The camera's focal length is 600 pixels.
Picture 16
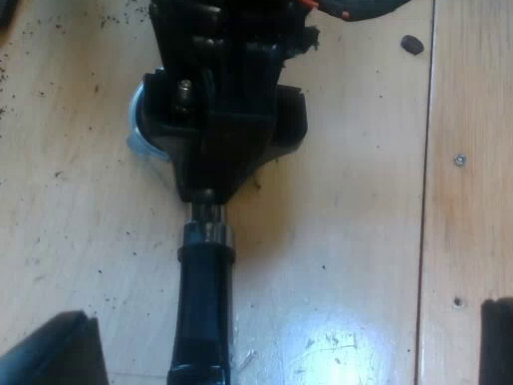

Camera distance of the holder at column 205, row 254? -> Depth: 26.2 cm.
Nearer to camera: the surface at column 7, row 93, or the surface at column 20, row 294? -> That would be the surface at column 20, row 294.
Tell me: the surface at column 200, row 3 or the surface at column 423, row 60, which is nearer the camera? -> I'd say the surface at column 200, row 3.
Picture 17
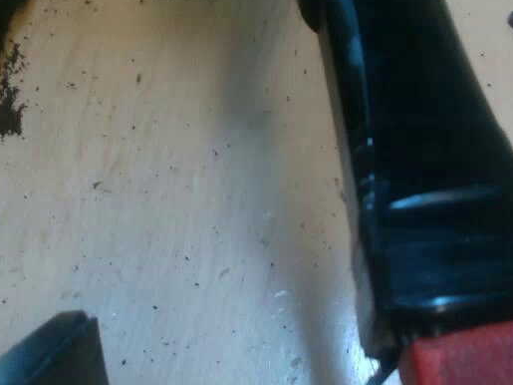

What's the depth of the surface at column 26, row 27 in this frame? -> Its depth is about 28.3 cm.
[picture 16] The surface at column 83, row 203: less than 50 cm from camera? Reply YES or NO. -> YES.
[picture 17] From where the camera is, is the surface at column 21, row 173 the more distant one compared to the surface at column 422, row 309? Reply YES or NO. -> YES.
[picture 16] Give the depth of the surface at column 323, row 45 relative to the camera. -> It's roughly 33.0 cm from the lens.
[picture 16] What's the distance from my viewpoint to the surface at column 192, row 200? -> About 26.7 cm from the camera.
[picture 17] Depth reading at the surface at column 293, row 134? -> Depth: 25.4 cm.
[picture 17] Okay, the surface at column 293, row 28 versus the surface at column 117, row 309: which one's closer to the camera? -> The surface at column 117, row 309, I think.
